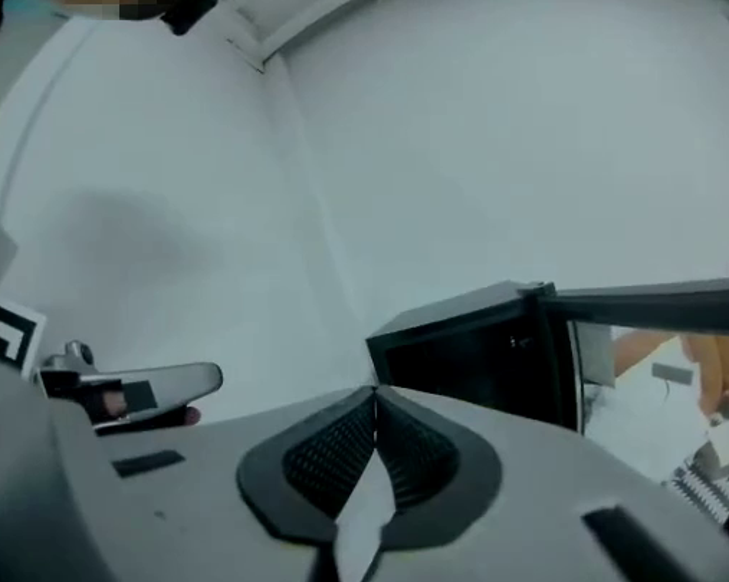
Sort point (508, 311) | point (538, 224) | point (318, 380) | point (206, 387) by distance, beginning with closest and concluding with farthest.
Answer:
point (206, 387), point (508, 311), point (538, 224), point (318, 380)

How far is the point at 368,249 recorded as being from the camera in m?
0.80

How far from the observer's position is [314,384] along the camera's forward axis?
76.8 centimetres

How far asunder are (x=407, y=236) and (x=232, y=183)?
68.1cm

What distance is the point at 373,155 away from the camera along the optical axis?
2.547ft

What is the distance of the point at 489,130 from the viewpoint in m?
0.61

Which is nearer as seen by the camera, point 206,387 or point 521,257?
point 206,387

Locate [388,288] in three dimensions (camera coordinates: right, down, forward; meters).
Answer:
(0.088, -0.010, 0.780)

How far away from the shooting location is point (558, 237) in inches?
22.07

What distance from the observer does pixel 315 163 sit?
0.87 m

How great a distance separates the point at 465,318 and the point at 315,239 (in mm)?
682

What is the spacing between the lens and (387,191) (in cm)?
76.5

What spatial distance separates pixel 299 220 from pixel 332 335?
51.2cm

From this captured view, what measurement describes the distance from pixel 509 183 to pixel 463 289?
407 millimetres

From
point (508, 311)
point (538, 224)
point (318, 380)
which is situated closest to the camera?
point (508, 311)

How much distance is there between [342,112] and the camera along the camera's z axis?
2.675ft

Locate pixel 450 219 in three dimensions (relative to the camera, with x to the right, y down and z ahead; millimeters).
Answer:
(296, -248, 691)

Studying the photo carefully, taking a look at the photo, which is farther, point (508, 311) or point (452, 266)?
point (452, 266)

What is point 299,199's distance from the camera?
35.49 inches

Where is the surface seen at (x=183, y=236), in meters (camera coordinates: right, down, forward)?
(-0.510, -0.149, 0.503)

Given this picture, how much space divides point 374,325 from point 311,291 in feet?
0.99

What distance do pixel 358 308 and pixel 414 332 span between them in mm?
408
